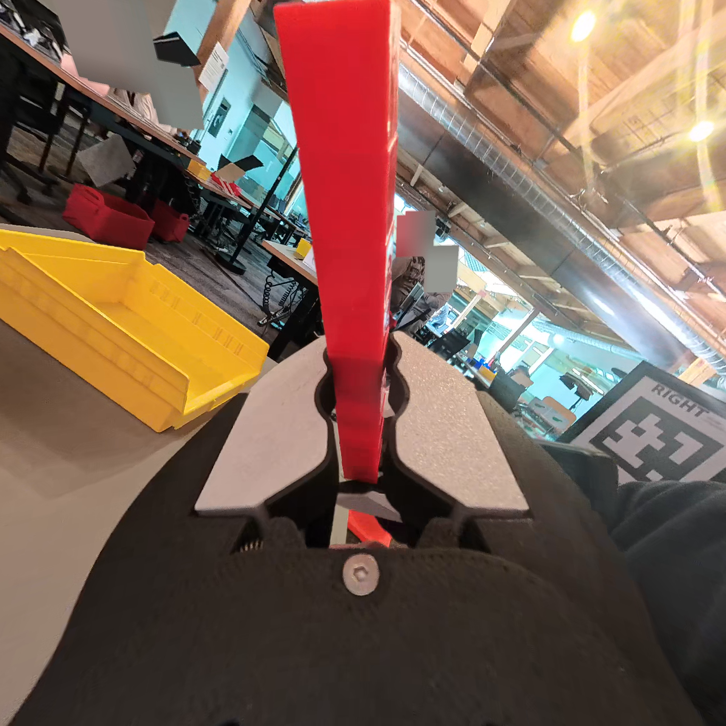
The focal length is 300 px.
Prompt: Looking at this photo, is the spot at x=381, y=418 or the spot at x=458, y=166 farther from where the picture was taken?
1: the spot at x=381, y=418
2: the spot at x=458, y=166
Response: 2

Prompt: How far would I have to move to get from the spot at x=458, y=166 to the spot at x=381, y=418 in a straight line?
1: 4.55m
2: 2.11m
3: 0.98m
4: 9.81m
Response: 1

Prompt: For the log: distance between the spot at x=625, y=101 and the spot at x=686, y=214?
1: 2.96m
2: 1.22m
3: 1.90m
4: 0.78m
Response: 2

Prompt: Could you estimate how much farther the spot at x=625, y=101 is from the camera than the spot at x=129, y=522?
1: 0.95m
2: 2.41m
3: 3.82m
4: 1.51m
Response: 2

